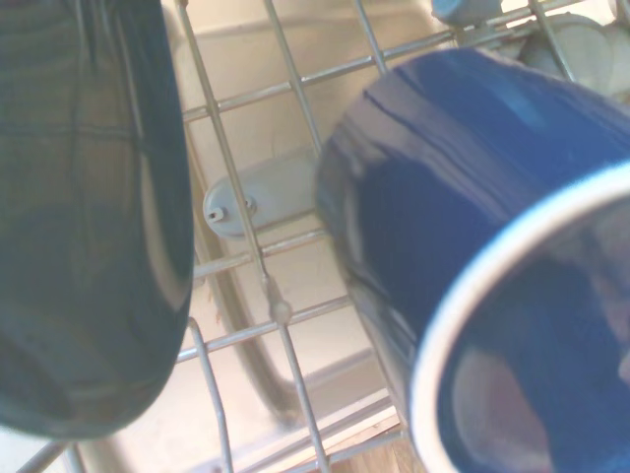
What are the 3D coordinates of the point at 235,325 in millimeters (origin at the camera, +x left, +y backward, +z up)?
(70, -466, -68)

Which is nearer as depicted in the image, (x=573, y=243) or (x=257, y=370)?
(x=573, y=243)

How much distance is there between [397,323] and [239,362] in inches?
14.67

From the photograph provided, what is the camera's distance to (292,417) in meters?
0.470

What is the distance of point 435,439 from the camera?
0.363ft

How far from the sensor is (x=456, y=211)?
113mm

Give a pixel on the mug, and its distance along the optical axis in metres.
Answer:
[432, 228], 0.116 metres

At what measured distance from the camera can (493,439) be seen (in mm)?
119

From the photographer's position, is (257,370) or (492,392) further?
(257,370)

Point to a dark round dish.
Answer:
[79,217]

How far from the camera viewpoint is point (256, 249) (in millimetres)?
206

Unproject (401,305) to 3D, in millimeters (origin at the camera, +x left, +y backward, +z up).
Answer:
(-15, -116, -13)

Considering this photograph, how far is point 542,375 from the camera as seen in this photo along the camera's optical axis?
12.0 cm

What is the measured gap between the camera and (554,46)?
0.221m

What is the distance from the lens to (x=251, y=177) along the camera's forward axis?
0.256 m

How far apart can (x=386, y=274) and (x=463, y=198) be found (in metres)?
0.024

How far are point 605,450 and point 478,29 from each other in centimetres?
15.7

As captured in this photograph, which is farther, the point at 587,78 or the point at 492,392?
the point at 587,78
